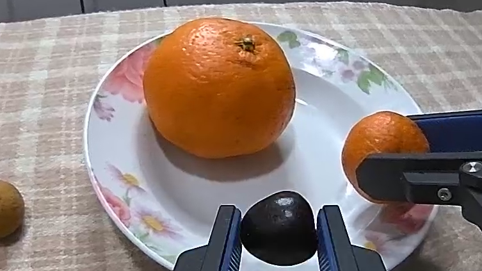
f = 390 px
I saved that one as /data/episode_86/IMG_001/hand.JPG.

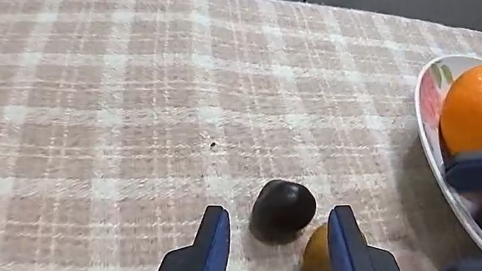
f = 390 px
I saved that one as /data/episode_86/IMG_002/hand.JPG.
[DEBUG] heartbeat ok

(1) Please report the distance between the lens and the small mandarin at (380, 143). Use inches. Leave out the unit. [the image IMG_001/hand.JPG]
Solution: 6
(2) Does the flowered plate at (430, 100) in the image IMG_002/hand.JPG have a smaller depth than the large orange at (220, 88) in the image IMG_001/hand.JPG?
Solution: Nope
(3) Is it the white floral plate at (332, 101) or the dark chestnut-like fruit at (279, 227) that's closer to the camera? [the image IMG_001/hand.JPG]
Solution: dark chestnut-like fruit
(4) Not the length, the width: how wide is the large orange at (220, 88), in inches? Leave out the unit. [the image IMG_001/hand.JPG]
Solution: 3
